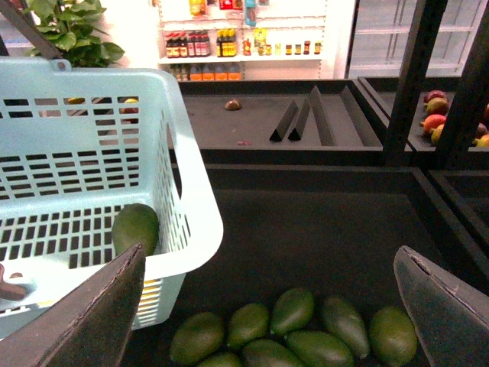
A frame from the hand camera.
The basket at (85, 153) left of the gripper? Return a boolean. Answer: true
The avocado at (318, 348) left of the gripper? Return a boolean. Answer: false
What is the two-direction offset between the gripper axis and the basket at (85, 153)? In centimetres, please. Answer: 22.7 cm to the left; 9.8 cm down
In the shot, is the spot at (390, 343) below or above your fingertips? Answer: below
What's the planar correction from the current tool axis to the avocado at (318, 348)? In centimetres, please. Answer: 9.8 cm to the right; 35.3 cm down
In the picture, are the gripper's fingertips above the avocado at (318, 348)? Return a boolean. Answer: true
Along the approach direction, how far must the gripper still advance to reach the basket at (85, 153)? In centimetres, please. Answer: 30.6 cm
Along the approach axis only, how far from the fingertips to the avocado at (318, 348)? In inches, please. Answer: 7.4 in
